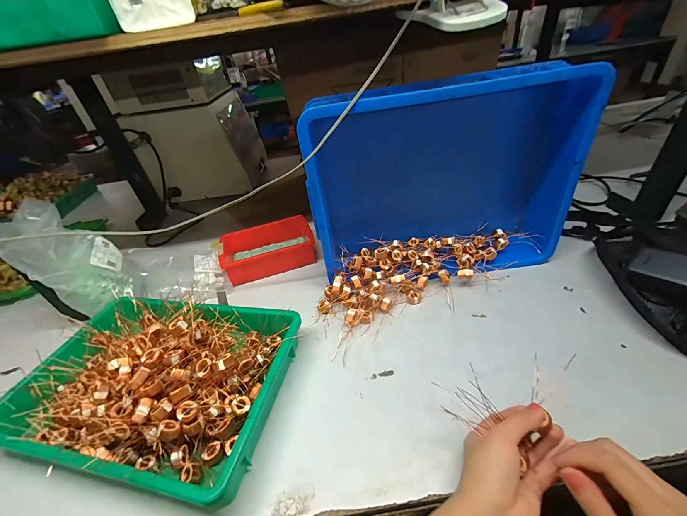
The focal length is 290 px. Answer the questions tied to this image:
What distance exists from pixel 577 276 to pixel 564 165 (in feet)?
0.635

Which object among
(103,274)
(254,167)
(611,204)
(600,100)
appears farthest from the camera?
(254,167)

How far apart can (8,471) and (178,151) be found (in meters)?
0.766

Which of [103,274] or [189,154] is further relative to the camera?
[189,154]

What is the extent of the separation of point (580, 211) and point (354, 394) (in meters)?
0.646

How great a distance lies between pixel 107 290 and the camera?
21.20 inches

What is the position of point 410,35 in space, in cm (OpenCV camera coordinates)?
(16.9, -55.9, 74.0)

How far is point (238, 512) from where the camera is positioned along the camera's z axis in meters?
0.319

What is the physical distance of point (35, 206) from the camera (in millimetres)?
564

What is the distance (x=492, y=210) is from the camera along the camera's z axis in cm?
58.5

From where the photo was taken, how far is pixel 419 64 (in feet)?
2.593

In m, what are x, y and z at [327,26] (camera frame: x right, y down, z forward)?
(-0.040, -0.592, 0.752)

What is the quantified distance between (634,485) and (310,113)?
1.576 ft

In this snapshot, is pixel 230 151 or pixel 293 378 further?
pixel 230 151

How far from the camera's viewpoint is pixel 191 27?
382 millimetres

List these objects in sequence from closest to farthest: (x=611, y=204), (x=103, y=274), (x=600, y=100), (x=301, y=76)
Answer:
1. (x=600, y=100)
2. (x=103, y=274)
3. (x=611, y=204)
4. (x=301, y=76)

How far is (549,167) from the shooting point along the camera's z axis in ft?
1.637

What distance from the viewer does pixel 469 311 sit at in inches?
19.58

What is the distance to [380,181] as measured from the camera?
555 mm

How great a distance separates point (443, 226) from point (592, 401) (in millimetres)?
348

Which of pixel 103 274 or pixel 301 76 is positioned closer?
pixel 103 274

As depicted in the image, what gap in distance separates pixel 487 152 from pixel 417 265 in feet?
0.813

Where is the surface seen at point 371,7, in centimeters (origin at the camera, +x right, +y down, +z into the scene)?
(3.7, -32.5, 38.2)
